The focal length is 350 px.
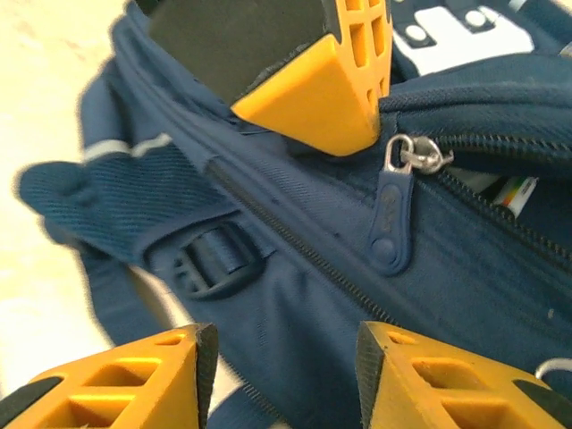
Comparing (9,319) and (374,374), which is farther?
(9,319)

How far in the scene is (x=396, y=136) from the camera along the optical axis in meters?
0.095

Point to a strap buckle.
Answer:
[219, 259]

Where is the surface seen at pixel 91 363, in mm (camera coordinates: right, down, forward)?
(-39, 30, 69)

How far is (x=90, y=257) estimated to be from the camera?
0.226 metres

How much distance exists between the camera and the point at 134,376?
73 mm

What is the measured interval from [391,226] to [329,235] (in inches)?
0.75

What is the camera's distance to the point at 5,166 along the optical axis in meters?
0.274

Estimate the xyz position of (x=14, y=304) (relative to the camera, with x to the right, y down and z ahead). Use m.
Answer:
(-0.168, 0.056, 0.213)

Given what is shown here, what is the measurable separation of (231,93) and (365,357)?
0.226ft

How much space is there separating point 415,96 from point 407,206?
0.097 ft

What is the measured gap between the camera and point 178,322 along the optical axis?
0.674 ft

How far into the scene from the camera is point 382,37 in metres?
0.093

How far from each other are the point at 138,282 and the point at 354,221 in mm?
161

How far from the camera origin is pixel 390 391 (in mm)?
66

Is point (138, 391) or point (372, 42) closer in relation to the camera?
point (138, 391)

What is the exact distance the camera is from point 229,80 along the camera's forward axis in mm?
71

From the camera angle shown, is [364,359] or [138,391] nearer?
[138,391]
